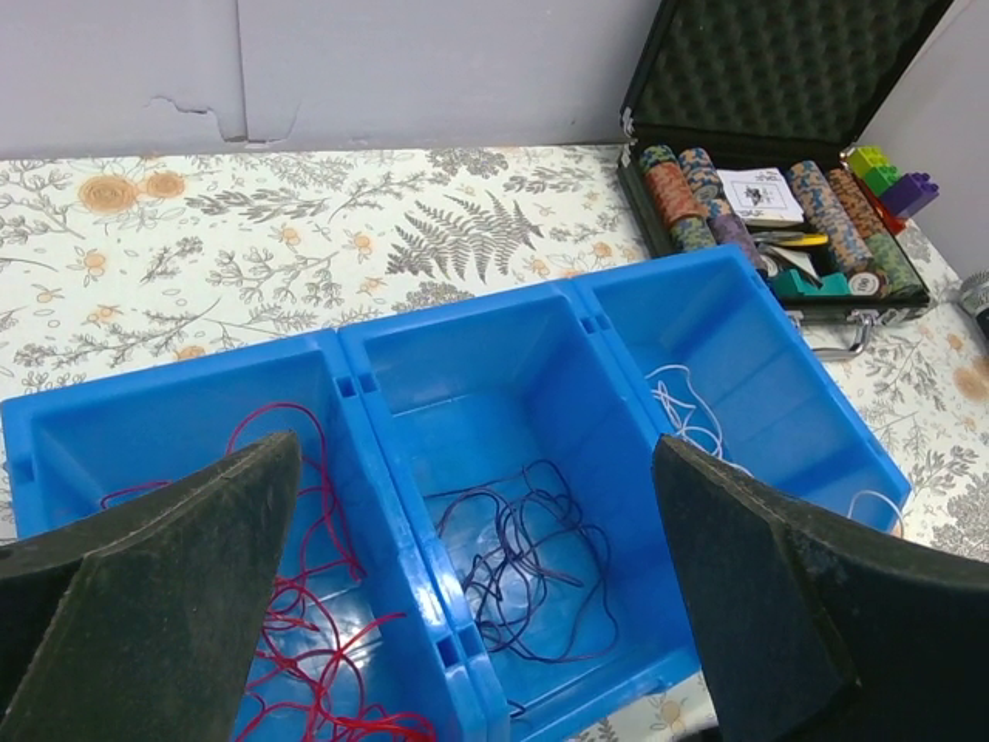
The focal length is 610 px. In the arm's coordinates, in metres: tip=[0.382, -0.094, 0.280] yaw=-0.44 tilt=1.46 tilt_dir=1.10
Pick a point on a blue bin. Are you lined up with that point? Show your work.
Blue bin: at (486, 387)
Where the gripper would land if lowered vertically: (368, 634)
Offset right in the image ≈ 0.066 m
Offset up in the image ≈ 0.170 m
Image right, in the arm's axes = (cos(yaw), sin(yaw)) = (cos(-0.44), sin(-0.44)) = (0.905, -0.426)
Image up, in the arm's axes = (-sin(yaw), cos(yaw)) = (0.426, 0.905)
Move = offset right × image right + offset up × image up = 0.066 × (0.905, -0.426) + 0.170 × (0.426, 0.905) = (0.132, 0.126) m
Target = tip + move = (0.382, -0.094) + (0.132, 0.126) = (0.514, 0.032) m
Length of the move = √(0.132² + 0.126²) = 0.182 m
Lined up (within 0.02 m)? 0.182 ≥ 0.02, so no
